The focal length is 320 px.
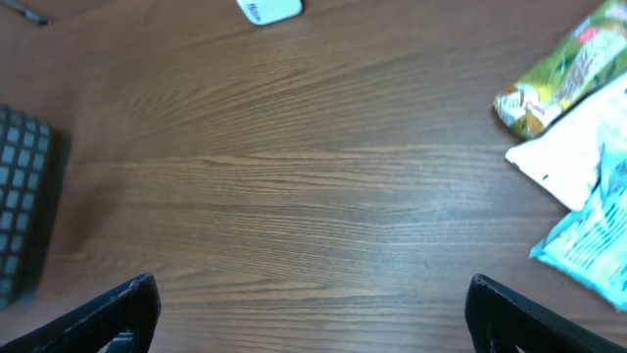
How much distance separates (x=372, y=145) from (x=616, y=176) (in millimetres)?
216

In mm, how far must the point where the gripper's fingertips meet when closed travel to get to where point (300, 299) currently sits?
301

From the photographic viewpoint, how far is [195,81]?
527 millimetres

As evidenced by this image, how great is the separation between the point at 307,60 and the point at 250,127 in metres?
0.12

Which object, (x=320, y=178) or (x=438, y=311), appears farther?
(x=320, y=178)

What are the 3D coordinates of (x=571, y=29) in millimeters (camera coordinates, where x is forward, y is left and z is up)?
(325, -269, 150)

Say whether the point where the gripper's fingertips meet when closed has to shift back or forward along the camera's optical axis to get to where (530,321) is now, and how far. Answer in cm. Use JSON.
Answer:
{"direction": "back", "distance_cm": 2.8}

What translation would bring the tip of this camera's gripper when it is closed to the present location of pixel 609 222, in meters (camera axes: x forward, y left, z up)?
(0.149, -0.231, -0.001)

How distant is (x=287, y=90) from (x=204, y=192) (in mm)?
191

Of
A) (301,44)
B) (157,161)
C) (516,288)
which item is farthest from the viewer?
(157,161)

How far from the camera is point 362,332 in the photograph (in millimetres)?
339

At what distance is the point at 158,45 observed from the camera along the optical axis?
1.936 ft

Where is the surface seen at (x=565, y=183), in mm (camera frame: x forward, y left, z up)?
(281, -228, -8)

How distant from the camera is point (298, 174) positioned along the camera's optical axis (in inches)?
16.22

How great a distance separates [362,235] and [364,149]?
10.2cm

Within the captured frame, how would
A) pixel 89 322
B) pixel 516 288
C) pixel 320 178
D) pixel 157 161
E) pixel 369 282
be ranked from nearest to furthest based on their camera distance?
1. pixel 89 322
2. pixel 516 288
3. pixel 369 282
4. pixel 320 178
5. pixel 157 161

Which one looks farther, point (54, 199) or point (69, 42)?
point (69, 42)

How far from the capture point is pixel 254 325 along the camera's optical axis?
0.39 metres

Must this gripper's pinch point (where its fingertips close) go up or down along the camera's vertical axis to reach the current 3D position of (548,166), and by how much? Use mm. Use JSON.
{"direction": "up", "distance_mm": 43}

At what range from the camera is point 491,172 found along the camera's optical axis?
0.33 meters

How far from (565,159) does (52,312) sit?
0.77m

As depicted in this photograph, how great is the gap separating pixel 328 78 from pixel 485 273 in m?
0.29

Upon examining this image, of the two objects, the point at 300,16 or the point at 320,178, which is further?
the point at 300,16

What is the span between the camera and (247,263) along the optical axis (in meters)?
0.41

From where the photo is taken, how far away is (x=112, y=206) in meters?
0.54

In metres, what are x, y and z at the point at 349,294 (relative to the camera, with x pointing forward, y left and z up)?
(0.353, -0.043, -0.133)

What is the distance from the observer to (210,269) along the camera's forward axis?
0.43 metres
